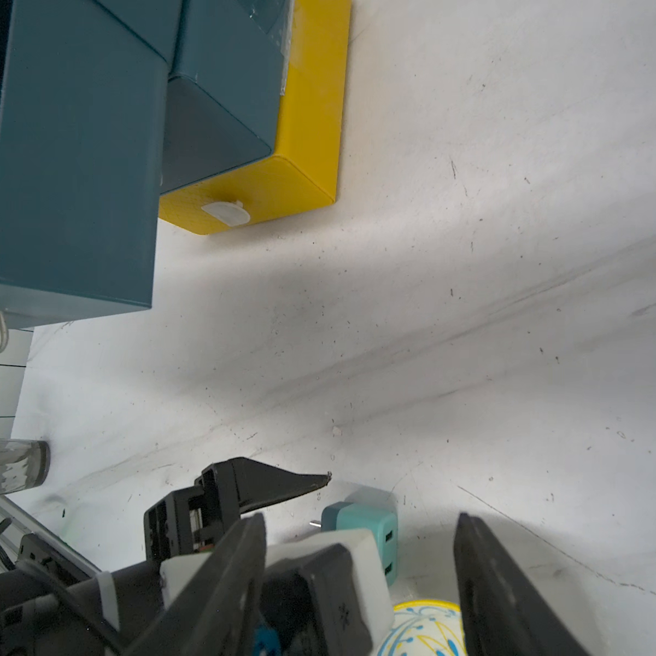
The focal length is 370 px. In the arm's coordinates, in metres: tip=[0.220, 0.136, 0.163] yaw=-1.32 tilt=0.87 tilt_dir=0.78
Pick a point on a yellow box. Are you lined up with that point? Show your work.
Yellow box: pixel (283, 185)
Where the gripper would land if it went straight down: (488, 478)
Offset right in the picture: about -0.130 m
Offset up in the picture: about 0.198 m
Picture right, in the arm's axes = (cos(yaw), sin(yaw)) = (cos(-1.32), sin(-1.32)) = (0.248, -0.969)
Picture up, in the arm's axes = (-sin(yaw), cos(yaw)) = (0.969, 0.248)
Move = offset right * picture right + offset up * picture up = -0.130 * (0.248, -0.969) + 0.198 * (0.969, 0.248) = (0.160, 0.175) m
Goal = tip + move = (0.220, 0.136) + (0.160, 0.175) = (0.380, 0.311) m
Length of the move = sqrt(0.160^2 + 0.175^2) = 0.237 m
Lined up (within 0.02 m)? 0.237 >= 0.02, so no
